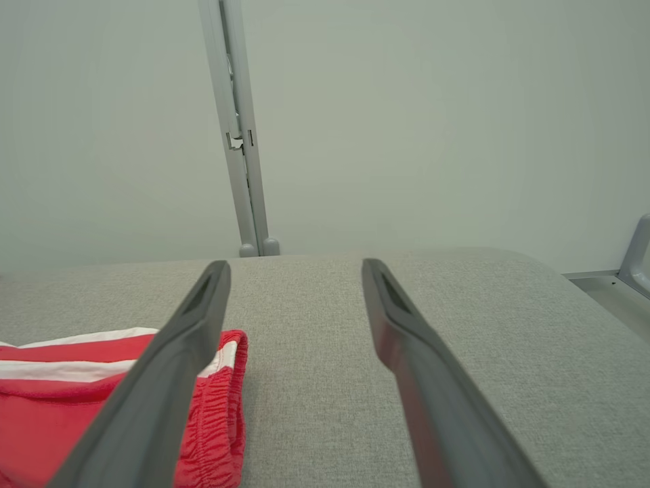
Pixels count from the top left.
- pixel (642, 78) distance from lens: 0.705 m
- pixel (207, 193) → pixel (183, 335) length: 0.690 m
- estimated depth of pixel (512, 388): 0.268 m
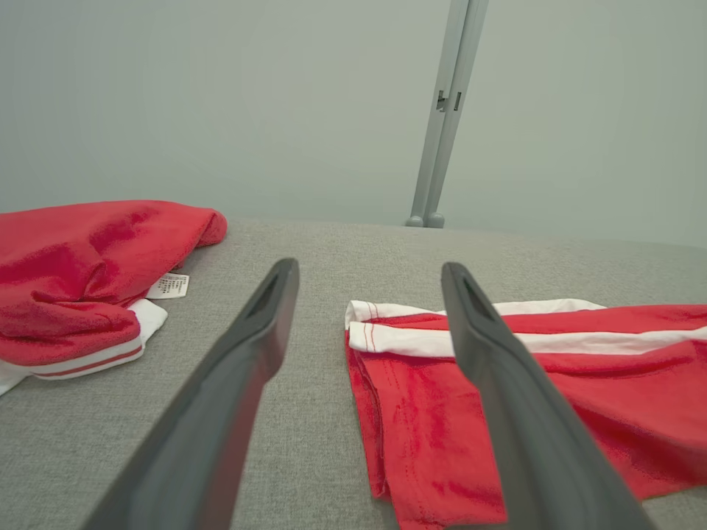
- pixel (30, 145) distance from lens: 0.605 m
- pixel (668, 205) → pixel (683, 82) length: 0.297 m
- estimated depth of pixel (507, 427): 0.065 m
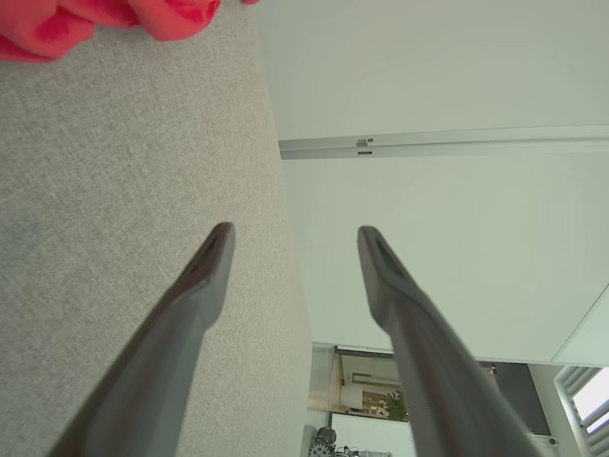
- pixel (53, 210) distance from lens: 0.110 m
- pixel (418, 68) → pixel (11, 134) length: 0.667 m
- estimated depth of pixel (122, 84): 0.136 m
